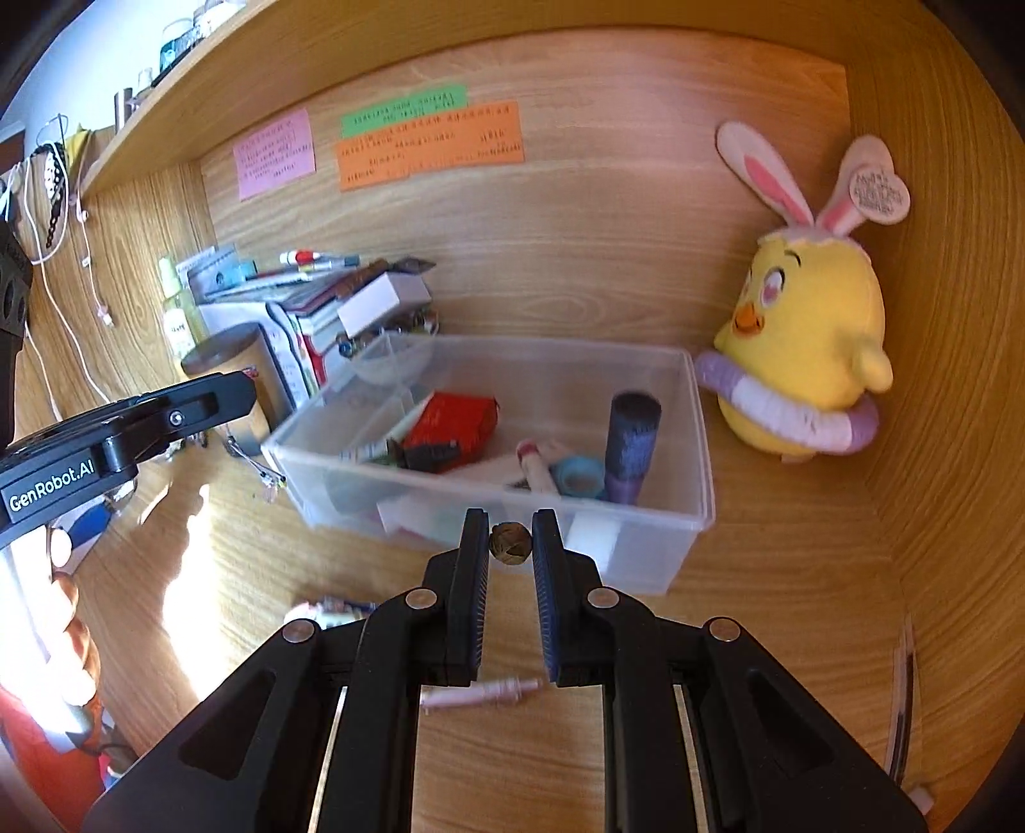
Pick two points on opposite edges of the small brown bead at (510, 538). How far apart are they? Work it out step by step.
True span ≈ 1.5 cm
Edge pixels: (510, 521), (510, 566)
Apparent span = 566 - 521 = 45 px
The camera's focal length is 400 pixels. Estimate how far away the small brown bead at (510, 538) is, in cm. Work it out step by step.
Depth = focal length · true span / apparent span = 400 · 1.5 / 45 = 13.3 cm
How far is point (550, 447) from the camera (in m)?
0.295
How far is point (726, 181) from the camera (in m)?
0.261
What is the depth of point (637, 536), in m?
0.169
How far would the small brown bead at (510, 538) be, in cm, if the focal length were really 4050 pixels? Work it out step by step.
Depth = focal length · true span / apparent span = 4050 · 1.5 / 45 = 135.0 cm
